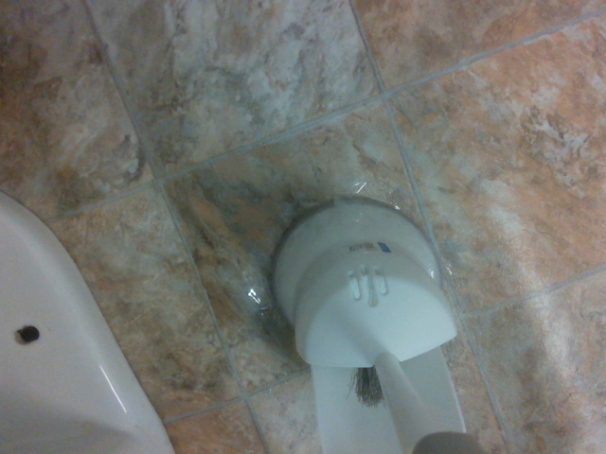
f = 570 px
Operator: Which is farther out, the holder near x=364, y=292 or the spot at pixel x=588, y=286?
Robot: I'd go with the spot at pixel x=588, y=286.
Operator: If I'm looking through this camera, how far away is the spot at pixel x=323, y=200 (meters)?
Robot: The camera is 0.465 meters from the spot at pixel x=323, y=200.
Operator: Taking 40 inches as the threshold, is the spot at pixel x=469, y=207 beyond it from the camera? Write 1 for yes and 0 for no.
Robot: 0
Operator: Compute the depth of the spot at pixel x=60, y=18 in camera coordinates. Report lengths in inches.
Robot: Maybe 17.4 inches.
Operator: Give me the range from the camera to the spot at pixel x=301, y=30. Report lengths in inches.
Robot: I'd estimate 17.4 inches.
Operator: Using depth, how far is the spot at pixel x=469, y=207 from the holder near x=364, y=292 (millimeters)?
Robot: The distance is about 188 millimeters.
